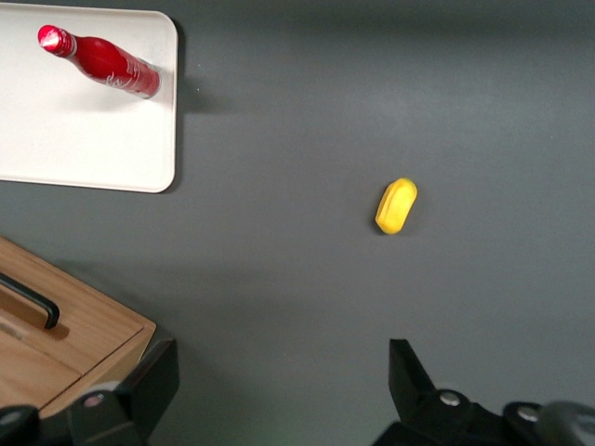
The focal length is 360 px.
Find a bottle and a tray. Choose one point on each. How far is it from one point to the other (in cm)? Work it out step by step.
Bottle: pixel (104, 62), depth ≈ 42.2 cm
Tray: pixel (72, 130), depth ≈ 56.0 cm
Gap in the image plane ≈ 13.4 cm
Depth gap = 56.0 - 42.2 = 13.8 cm
Straight-line distance = √(gap in the image plane² + depth gap²) = √(13.4² + 13.8²) = 19.2 cm
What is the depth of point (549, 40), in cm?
49.7
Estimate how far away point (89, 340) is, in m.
0.48
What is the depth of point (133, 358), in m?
0.54
